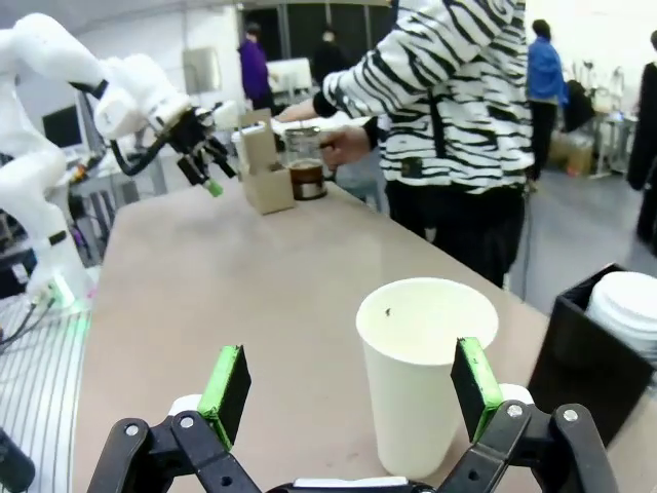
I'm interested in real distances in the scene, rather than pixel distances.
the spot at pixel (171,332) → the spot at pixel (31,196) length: 0.553 m.
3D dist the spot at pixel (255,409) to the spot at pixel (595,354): 0.327 m.
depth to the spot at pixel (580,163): 3.764 m.
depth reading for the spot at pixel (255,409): 0.366 m.
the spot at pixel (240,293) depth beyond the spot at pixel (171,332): 0.076 m.
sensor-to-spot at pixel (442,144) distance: 0.641 m.
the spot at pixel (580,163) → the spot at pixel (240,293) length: 4.693 m.
